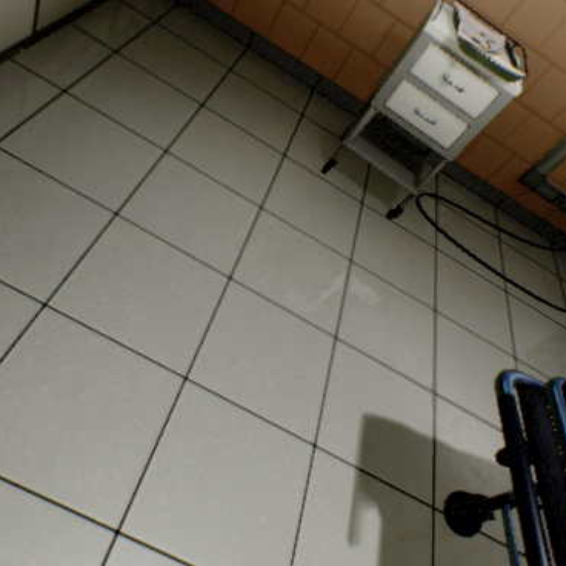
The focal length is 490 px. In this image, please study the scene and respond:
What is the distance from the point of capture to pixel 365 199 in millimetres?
2805

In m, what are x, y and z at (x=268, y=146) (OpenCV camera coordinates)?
(-0.09, -0.72, 2.64)

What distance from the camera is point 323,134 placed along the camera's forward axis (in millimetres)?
3014

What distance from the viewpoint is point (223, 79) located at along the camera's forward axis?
9.27ft

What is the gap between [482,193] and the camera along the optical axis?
3.54 metres

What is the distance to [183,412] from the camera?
1.51m

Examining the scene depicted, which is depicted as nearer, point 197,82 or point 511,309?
point 197,82

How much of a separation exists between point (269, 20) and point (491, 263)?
2.01 metres

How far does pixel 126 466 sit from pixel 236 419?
39 cm

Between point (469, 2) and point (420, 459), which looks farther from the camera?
point (469, 2)

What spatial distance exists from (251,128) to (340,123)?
0.78 meters

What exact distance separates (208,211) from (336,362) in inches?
32.7

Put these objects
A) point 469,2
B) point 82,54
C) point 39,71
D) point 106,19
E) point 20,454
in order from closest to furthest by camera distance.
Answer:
point 20,454 → point 39,71 → point 82,54 → point 106,19 → point 469,2

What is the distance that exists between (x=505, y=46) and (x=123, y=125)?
71.7 inches

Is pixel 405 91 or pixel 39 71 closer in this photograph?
pixel 39 71

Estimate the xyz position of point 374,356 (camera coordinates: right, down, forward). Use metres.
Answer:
(0.37, 0.31, 2.09)

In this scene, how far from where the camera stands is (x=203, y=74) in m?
2.75

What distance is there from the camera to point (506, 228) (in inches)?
137

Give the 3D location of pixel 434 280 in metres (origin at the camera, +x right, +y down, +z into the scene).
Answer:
(0.78, -0.01, 2.66)

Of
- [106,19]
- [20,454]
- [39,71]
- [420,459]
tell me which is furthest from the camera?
[106,19]

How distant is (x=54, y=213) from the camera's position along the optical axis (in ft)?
5.60

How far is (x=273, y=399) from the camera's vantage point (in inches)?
67.3

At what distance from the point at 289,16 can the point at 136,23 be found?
93cm
